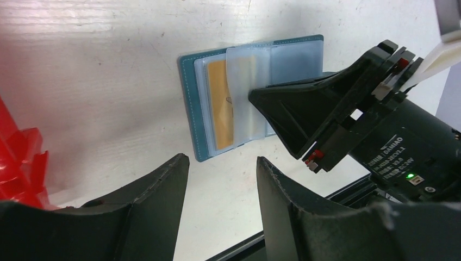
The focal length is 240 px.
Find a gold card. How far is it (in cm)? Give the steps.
Position in the image: (221, 101)
Edge pixels: (216, 61), (226, 147)
Span in pixels = sqrt((226 - 216)^2 + (147 - 61)^2) = 87 px
Actual span ≈ 8.8 cm
Distance = focal length * actual span / span in pixels = 240 * 8.8 / 87 = 24.3 cm
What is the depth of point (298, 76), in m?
0.27
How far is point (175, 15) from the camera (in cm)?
18.7
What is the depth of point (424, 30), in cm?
41.1
